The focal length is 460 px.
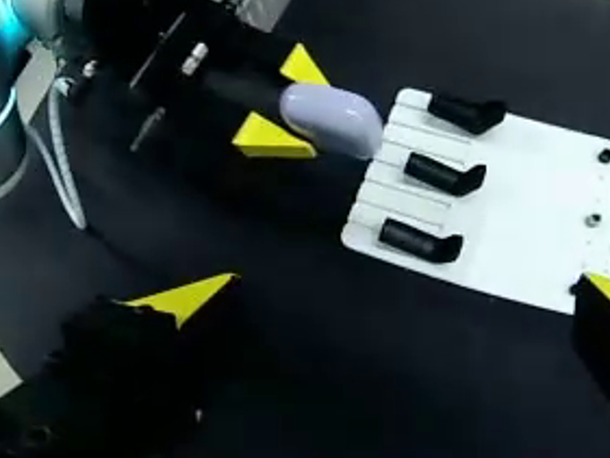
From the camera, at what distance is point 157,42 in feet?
0.824

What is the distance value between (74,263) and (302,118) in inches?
15.10

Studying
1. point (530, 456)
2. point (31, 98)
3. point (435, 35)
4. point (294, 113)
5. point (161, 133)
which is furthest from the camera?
point (31, 98)

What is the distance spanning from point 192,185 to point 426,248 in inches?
9.45

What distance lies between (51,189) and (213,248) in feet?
0.853

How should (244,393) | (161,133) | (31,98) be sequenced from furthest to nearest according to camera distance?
1. (31,98)
2. (161,133)
3. (244,393)

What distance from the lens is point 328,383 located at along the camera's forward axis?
368 millimetres

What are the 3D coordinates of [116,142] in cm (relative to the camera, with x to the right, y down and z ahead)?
(-22.6, -8.8, 50.4)

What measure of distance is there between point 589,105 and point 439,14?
184 mm

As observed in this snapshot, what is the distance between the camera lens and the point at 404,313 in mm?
363

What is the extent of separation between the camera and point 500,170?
0.360m

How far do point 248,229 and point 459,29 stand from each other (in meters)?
0.287

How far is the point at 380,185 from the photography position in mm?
390

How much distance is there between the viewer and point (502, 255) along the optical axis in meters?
0.343

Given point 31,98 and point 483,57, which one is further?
point 31,98

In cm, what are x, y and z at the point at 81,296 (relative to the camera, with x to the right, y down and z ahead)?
(-24.9, 8.5, 46.4)

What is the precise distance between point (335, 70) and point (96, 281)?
34.0 cm

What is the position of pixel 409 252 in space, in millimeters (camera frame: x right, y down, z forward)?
(80, 19, 354)

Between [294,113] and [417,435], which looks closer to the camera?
[294,113]

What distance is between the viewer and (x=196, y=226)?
0.442 m

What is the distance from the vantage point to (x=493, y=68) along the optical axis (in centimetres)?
38.9

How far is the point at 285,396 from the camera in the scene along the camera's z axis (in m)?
0.376

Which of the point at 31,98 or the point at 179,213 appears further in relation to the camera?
the point at 31,98
